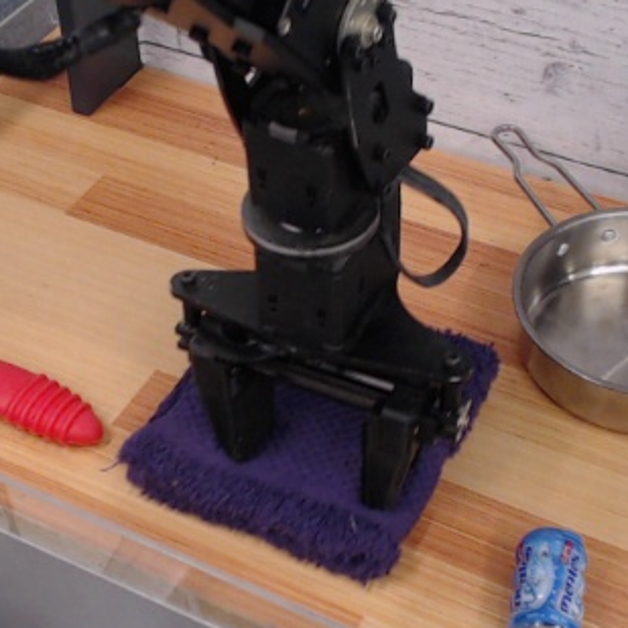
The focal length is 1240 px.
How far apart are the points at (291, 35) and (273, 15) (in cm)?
0.6
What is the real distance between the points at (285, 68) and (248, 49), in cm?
1.0
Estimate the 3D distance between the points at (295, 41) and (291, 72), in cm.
1.6
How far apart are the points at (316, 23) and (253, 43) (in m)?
0.016
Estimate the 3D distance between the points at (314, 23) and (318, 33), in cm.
0.3
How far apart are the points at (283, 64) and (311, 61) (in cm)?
0.7
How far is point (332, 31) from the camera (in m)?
0.286
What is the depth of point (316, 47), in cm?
28.2
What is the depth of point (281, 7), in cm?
26.8
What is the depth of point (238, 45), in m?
0.283
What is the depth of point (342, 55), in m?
0.294
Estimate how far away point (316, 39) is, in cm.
28.1
